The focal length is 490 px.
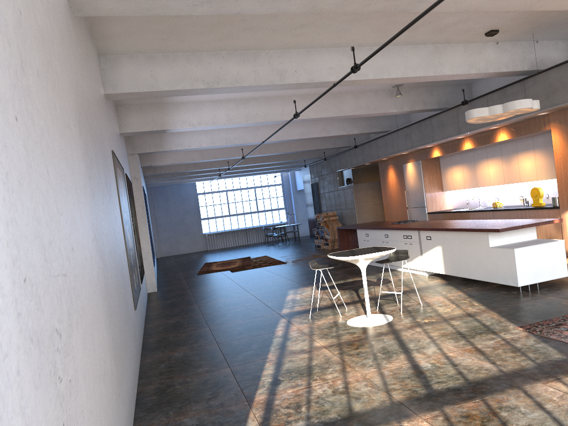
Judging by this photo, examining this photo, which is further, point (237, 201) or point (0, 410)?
point (237, 201)

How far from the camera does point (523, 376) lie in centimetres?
411

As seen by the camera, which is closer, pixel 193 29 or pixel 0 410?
pixel 0 410

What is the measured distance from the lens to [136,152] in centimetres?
1210

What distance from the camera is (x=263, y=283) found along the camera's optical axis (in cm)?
1135

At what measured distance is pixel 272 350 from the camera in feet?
19.1

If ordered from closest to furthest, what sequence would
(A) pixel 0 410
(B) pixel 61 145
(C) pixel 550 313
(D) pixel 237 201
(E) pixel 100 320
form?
(A) pixel 0 410, (B) pixel 61 145, (E) pixel 100 320, (C) pixel 550 313, (D) pixel 237 201

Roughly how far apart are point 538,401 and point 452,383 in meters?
0.72

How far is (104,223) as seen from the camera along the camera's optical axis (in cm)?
414

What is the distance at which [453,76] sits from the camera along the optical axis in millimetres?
8173

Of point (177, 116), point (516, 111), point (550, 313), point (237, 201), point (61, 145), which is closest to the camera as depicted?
point (61, 145)

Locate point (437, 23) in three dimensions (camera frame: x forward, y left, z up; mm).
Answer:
(6930, -1866, 2832)

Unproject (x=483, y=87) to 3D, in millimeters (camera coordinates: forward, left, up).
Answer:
(11130, -4041, 3078)

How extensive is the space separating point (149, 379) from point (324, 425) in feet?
8.18

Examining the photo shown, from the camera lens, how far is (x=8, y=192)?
1.49 m

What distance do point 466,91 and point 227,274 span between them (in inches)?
311

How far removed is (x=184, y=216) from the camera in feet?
82.7

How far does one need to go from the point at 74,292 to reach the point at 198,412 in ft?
7.61

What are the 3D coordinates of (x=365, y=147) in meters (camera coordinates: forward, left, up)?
(15.07, -1.85, 2.33)

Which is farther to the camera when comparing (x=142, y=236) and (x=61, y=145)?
(x=142, y=236)

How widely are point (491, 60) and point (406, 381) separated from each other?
612 centimetres

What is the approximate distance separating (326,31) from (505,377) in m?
4.87

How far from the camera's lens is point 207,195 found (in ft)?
84.1
